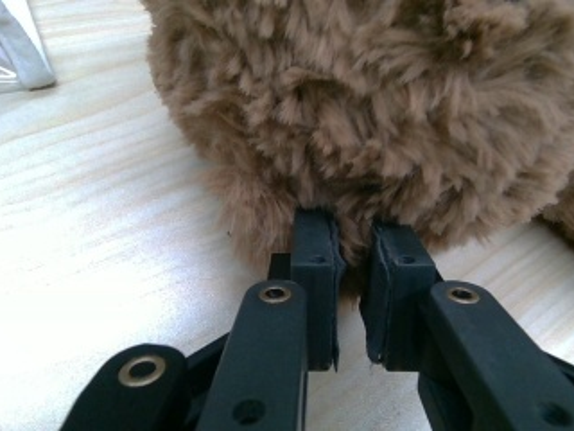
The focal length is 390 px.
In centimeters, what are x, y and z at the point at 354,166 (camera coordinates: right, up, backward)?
(1.4, 1.0, -7.9)

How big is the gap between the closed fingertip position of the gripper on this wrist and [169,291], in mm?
54

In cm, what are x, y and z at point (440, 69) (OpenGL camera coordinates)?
(2.7, 2.6, -6.7)

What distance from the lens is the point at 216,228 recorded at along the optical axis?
128mm

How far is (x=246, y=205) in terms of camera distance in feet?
0.300

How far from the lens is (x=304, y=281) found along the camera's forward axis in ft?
0.240

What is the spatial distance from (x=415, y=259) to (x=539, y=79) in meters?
0.039

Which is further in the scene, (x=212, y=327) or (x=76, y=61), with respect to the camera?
(x=76, y=61)

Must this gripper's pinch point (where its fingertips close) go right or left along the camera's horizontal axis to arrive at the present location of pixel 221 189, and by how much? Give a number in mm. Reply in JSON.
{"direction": "left", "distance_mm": 33}

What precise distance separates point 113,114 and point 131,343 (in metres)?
0.092

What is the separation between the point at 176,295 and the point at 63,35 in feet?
0.468

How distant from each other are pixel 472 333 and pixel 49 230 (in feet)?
0.394

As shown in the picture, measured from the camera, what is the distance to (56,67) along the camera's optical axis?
0.167 m

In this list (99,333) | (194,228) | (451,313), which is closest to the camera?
(451,313)

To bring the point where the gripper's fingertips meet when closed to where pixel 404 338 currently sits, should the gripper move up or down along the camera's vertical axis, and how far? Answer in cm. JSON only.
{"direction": "down", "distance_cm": 1.7}

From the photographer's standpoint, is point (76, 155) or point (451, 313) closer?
point (451, 313)

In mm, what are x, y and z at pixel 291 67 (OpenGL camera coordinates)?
(1, 28, -74)

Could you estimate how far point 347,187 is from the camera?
0.086m

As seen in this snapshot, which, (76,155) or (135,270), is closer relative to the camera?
(135,270)

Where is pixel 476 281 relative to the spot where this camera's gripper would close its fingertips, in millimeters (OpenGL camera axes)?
(46, -16, -15)

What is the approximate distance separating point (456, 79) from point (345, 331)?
64 mm

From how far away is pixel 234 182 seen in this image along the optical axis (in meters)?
0.092

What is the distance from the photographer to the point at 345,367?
106mm

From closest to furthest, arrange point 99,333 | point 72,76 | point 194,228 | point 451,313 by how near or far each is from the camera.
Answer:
point 451,313 → point 99,333 → point 194,228 → point 72,76

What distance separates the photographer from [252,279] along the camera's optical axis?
4.64 inches

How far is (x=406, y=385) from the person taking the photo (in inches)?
4.12

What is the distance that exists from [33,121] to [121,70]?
42mm
